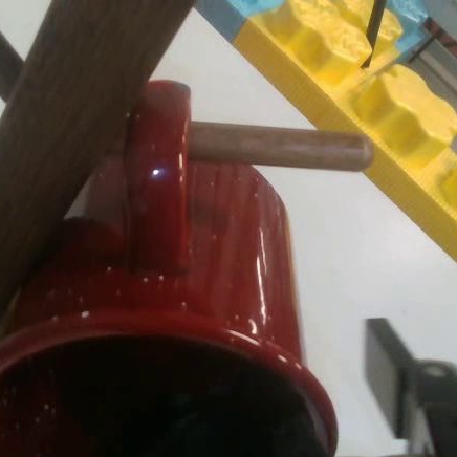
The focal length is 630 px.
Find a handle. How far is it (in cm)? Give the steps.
Location: (156, 142)
Edges: (156, 270), (157, 81)
Span in the image = sqrt((157 - 156)^2 + (270 - 81)^2) = 189 px
True span: about 4.5 cm
Distance from the camera = focal length * true span / span in the image = 630 * 4.5 / 189 = 15.0 cm
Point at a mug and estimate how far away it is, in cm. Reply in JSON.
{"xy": [156, 309], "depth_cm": 13.9}
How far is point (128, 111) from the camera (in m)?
0.136
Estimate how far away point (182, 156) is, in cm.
14.3
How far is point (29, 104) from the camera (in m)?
0.134
